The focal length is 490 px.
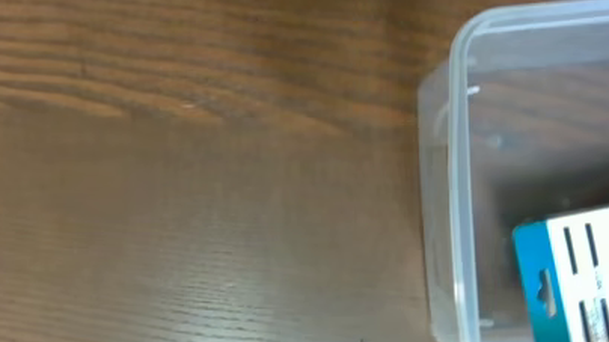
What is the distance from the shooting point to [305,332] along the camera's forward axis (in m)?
0.304

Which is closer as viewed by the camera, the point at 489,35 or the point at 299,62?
the point at 489,35

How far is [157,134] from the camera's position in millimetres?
298

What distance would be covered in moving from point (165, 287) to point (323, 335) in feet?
0.341

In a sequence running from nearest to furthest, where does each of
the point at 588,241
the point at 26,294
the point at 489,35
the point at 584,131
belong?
the point at 489,35 < the point at 588,241 < the point at 26,294 < the point at 584,131

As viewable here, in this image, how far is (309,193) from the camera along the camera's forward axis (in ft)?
0.997

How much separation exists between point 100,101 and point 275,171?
0.117 m

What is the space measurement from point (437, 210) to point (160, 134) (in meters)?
0.172

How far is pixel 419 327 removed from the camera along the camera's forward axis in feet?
1.009

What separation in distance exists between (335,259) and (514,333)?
121 millimetres

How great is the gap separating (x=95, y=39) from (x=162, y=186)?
9.9 cm

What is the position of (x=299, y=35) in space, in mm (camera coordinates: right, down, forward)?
(-4, -82, 303)

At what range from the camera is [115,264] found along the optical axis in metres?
0.297

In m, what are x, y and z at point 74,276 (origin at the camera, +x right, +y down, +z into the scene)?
(-0.146, 0.067, 0.295)

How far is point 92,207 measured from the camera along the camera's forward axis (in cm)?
29.6

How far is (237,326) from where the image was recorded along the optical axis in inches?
11.86

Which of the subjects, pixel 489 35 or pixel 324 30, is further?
pixel 324 30

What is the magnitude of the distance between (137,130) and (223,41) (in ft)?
0.250

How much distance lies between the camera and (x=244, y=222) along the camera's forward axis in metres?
0.301

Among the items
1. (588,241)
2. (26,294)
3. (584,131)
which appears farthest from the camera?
(584,131)

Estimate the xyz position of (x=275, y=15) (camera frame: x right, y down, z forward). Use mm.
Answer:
(-19, -94, 303)

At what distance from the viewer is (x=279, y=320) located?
0.303 m

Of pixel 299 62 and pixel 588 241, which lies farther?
pixel 299 62
